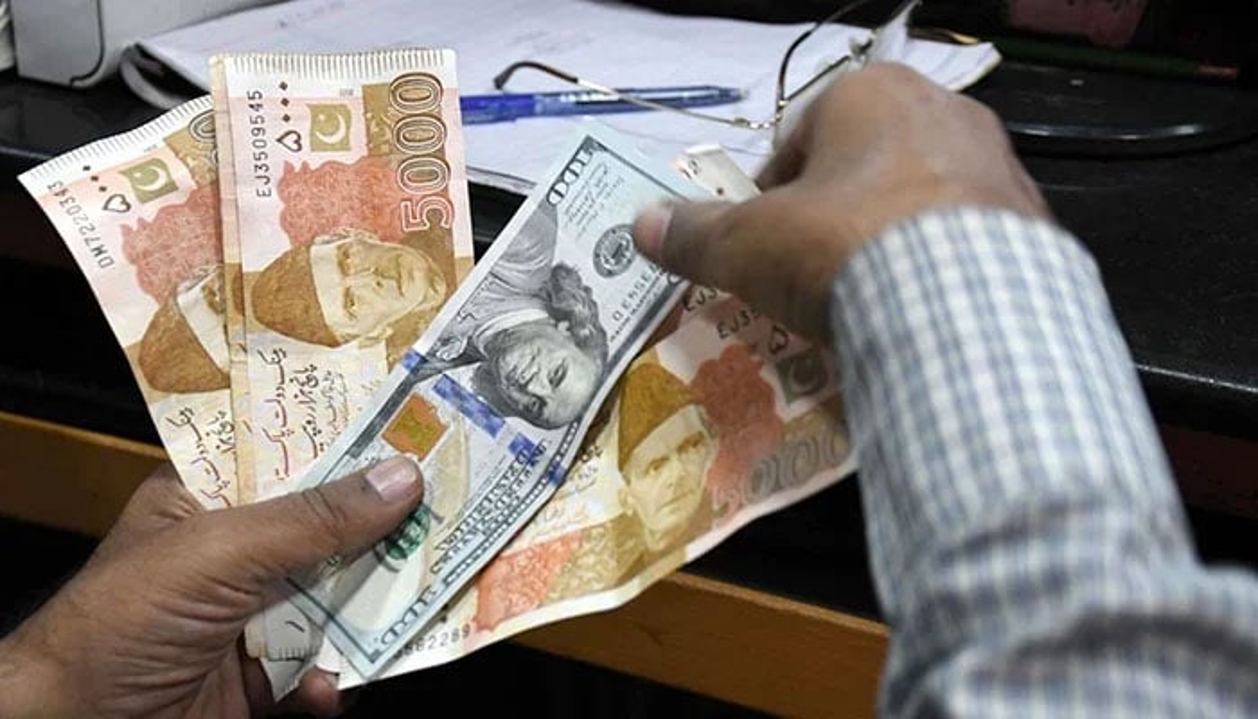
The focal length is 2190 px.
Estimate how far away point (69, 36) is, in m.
0.989
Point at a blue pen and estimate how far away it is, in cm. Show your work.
Location: (588, 103)
Edge pixels: (462, 110), (743, 96)
Size in the image = √((743 − 462)² + (110 − 96)²) = 281 px
Real size ≈ 12.5 cm
Depth = focal length × real size / size in the image = 2190 × 12.5 / 281 = 97.4 cm
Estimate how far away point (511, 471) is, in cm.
84.0
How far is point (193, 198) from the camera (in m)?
0.869
